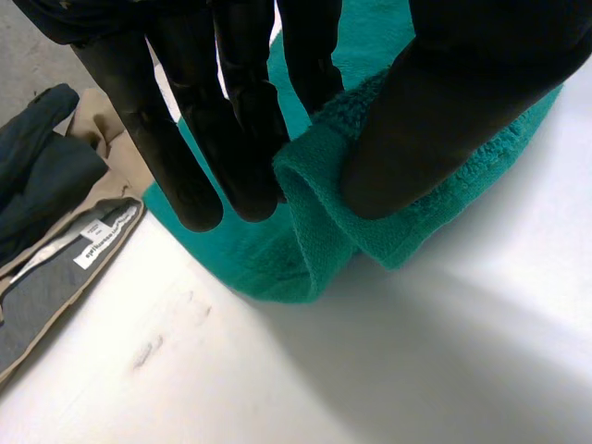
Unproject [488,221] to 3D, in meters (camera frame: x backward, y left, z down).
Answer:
(-0.170, -0.090, -0.002)

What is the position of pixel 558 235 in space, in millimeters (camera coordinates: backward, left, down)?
(-154, -112, 4)

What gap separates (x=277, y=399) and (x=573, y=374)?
0.388 feet

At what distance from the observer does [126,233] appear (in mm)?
328

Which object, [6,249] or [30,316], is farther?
[6,249]

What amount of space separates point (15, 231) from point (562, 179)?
1.408 ft

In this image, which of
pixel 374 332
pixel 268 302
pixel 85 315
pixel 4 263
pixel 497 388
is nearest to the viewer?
pixel 497 388

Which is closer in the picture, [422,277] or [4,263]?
[422,277]

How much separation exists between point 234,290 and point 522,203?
6.41 inches

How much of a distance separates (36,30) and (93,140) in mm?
311

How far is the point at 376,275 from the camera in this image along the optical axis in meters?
0.181

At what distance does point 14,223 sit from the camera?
340 millimetres

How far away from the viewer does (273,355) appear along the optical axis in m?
0.184

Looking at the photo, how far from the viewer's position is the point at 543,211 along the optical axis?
162 mm

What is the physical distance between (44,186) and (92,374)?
0.205m

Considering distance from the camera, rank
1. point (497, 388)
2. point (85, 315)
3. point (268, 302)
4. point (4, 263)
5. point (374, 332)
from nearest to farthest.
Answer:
1. point (497, 388)
2. point (374, 332)
3. point (268, 302)
4. point (85, 315)
5. point (4, 263)

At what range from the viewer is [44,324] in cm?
28.8

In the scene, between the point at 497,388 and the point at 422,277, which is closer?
the point at 497,388

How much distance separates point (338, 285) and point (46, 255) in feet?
0.892

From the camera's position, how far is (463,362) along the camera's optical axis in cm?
14.2

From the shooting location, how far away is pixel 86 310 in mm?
291

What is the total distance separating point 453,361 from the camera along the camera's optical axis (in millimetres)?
144

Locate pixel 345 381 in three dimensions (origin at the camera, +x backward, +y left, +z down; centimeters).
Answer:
(-15.9, -2.1, 6.9)
